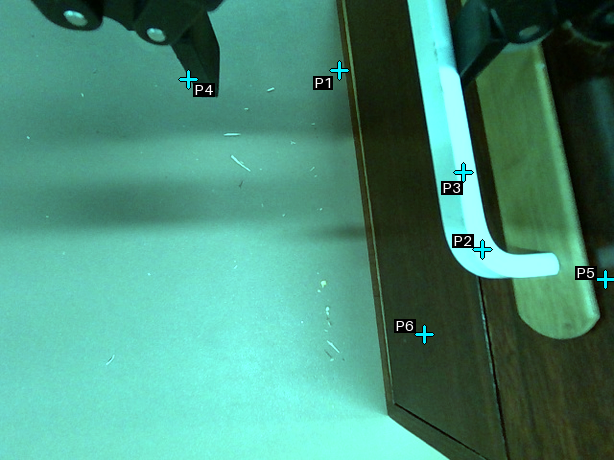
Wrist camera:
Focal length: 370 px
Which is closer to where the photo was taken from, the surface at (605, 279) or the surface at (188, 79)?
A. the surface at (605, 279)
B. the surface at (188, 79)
A. the surface at (605, 279)
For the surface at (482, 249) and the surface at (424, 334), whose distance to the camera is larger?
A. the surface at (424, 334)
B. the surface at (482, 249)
A. the surface at (424, 334)
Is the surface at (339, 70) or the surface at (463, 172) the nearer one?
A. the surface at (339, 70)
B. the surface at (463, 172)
B. the surface at (463, 172)
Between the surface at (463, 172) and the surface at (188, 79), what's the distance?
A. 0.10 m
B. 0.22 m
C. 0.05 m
B. 0.22 m
